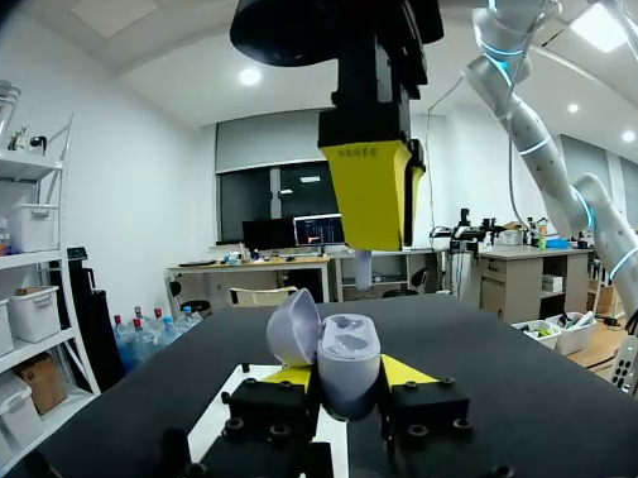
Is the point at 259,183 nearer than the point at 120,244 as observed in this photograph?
No

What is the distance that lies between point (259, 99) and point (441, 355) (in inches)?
117.82

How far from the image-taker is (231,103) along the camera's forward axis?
2.607m

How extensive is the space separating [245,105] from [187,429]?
3.141 meters

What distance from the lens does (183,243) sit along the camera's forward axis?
2.816m

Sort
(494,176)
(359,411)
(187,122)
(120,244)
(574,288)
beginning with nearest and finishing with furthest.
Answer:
(359,411) < (574,288) < (120,244) < (494,176) < (187,122)

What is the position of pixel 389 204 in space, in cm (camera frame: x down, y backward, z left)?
(-1.1, -8.3, -2.2)

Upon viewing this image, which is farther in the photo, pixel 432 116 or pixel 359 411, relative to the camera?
pixel 432 116

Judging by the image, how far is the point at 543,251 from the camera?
1.492m

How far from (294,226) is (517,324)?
2.243 m

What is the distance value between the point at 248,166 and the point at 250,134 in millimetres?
422

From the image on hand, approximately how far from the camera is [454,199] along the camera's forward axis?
2.888 metres

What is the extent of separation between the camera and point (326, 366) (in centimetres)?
9.3

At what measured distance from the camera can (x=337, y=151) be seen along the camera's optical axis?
80 mm

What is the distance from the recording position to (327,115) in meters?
0.080

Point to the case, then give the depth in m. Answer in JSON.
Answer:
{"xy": [346, 347], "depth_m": 0.097}

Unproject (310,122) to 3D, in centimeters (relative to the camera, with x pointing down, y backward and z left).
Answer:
(-143.9, -306.2, 13.4)

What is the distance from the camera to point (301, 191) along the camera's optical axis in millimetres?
3194
